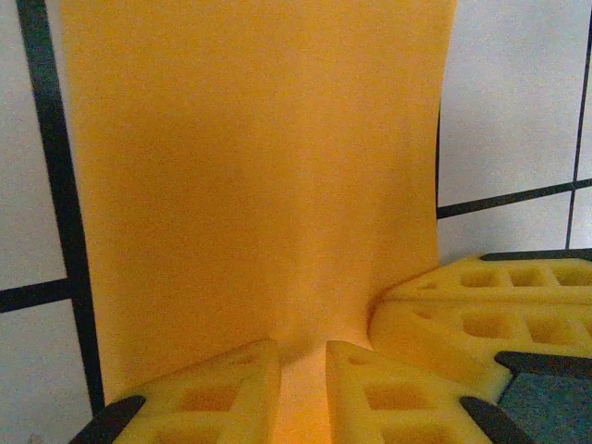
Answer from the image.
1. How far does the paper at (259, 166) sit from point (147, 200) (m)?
I'd say 0.025 metres.
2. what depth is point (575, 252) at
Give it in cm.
Its depth is about 10.7 centimetres.
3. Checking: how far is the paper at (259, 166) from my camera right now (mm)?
It's roughly 83 millimetres from the lens.
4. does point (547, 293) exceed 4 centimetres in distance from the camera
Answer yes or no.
yes
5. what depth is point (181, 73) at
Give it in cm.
Estimated at 7.1 centimetres.
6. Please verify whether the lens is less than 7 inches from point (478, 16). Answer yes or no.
yes
